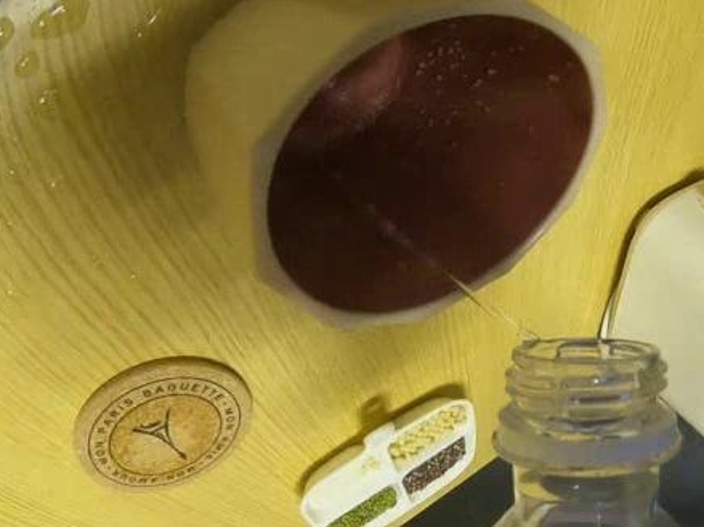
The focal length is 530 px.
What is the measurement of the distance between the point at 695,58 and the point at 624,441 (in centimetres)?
31.7

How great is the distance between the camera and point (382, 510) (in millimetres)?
371

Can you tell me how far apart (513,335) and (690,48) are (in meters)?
0.281

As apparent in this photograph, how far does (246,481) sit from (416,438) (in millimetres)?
131

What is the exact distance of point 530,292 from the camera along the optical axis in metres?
0.370

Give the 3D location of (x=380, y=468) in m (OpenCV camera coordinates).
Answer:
(0.013, 0.165, 0.352)

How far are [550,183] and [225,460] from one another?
25.8 centimetres

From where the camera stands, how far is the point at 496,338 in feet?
1.274

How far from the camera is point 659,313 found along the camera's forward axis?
36.9 centimetres

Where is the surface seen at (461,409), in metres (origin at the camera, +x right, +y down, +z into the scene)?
(0.080, 0.126, 0.378)

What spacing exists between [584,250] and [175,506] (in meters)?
0.351

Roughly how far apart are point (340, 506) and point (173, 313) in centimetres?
22.4

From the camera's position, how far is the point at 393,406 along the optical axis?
364 millimetres

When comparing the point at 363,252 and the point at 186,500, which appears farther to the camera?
the point at 186,500

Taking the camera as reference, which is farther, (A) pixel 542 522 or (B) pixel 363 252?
(B) pixel 363 252

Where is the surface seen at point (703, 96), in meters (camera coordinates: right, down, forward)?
(0.224, -0.154, 0.301)

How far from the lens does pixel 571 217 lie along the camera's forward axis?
1.086 feet

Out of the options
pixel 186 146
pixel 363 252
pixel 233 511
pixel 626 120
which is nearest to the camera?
pixel 363 252

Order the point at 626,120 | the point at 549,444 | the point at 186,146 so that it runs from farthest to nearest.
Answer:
1. the point at 626,120
2. the point at 186,146
3. the point at 549,444

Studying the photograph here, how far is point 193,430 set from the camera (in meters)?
0.257

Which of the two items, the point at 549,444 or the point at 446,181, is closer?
the point at 549,444

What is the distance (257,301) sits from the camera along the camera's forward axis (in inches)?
9.46

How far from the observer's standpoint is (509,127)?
5.01 inches
